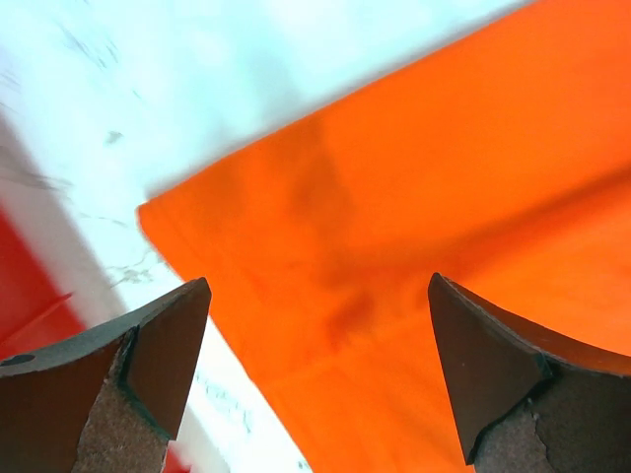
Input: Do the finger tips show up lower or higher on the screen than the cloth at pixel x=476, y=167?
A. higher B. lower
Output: B. lower
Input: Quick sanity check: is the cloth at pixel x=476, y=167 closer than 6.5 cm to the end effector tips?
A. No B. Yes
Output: A. No
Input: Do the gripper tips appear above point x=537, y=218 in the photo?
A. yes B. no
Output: B. no
